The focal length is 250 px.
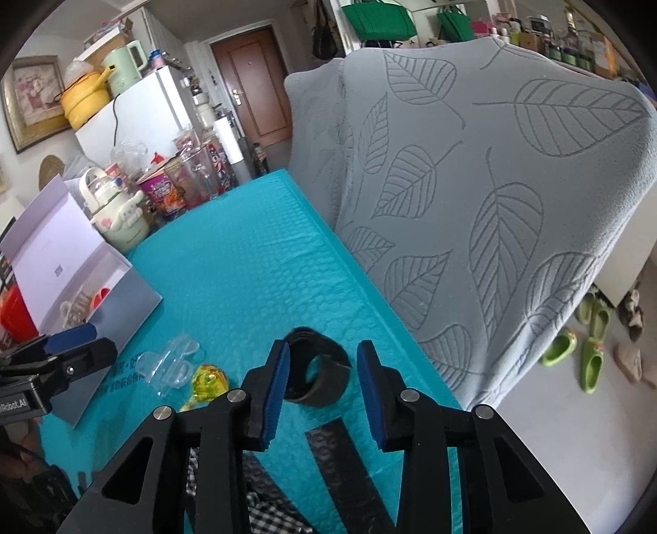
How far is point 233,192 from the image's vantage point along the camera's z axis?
0.357 metres

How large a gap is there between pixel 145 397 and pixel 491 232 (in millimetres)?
364

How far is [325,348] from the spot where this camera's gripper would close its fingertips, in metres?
0.004

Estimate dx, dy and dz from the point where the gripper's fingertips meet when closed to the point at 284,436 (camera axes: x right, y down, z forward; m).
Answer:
(-0.024, 0.058, 0.001)

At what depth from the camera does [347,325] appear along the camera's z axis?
16.7 centimetres

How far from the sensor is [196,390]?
141 millimetres

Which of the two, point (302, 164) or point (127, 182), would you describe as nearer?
point (127, 182)

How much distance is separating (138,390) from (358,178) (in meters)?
0.410

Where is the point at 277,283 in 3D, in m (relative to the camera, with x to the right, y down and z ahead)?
(-0.039, 0.003, 0.215)

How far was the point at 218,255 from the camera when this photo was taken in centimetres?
27.2

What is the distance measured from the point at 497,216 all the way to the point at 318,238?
0.180m

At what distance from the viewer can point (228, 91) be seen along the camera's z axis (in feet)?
8.795

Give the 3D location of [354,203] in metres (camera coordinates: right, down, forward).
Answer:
(0.053, -0.129, 0.409)

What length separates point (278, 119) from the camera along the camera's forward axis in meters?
3.250

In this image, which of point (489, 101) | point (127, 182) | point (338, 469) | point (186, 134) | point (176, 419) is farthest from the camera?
point (186, 134)

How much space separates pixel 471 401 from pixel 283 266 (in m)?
0.276

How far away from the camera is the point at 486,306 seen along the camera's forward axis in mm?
227

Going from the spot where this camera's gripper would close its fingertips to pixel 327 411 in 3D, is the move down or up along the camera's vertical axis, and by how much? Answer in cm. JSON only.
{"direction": "down", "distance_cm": 4.1}

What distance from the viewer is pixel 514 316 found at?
19.7 cm

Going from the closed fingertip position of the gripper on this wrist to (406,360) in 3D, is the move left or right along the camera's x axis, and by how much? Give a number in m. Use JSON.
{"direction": "right", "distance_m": 0.047}

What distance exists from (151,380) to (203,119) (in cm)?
174.8

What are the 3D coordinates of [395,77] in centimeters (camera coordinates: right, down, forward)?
(10.1, -28.3, 25.9)

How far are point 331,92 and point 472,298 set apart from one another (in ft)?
1.929

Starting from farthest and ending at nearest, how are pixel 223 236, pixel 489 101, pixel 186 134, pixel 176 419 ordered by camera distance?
pixel 186 134, pixel 223 236, pixel 489 101, pixel 176 419

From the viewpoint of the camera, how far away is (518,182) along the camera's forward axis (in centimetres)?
17.0

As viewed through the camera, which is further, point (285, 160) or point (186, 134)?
point (285, 160)

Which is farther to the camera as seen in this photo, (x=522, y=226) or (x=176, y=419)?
(x=522, y=226)
